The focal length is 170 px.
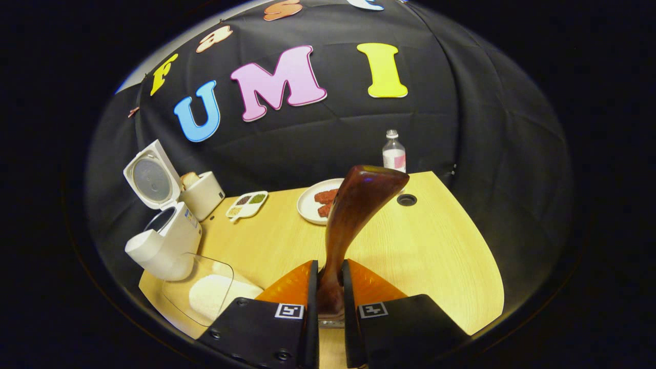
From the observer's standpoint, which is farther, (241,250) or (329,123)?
(329,123)

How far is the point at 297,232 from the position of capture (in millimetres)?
399

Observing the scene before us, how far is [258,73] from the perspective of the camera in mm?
445

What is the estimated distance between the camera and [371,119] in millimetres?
549

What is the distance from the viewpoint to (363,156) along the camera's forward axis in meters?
0.635

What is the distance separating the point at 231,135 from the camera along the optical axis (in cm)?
59.7

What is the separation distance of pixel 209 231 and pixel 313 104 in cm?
66.0

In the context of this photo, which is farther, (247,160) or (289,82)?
(247,160)

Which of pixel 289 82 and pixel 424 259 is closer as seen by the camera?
pixel 424 259

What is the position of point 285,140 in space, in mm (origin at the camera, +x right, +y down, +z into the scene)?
(-169, -214, 611)

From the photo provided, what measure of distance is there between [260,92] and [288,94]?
0.388ft

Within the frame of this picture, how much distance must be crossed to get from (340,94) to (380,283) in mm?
615

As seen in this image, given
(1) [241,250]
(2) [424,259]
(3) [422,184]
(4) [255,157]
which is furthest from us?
(4) [255,157]

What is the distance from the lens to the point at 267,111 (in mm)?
545

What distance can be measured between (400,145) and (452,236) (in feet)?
0.895

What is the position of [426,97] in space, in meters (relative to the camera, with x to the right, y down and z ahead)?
(0.391, -0.409, 0.468)

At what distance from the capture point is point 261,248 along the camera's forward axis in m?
0.368

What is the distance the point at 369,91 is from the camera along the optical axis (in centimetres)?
48.7

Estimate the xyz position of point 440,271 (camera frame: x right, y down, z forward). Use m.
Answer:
(0.196, 0.165, 0.200)

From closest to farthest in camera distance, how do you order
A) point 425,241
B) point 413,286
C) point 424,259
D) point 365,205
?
point 365,205
point 413,286
point 424,259
point 425,241

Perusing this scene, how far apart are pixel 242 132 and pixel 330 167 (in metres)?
0.418

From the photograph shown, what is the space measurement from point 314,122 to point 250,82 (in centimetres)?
34.0

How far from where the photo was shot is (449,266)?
20.0 centimetres
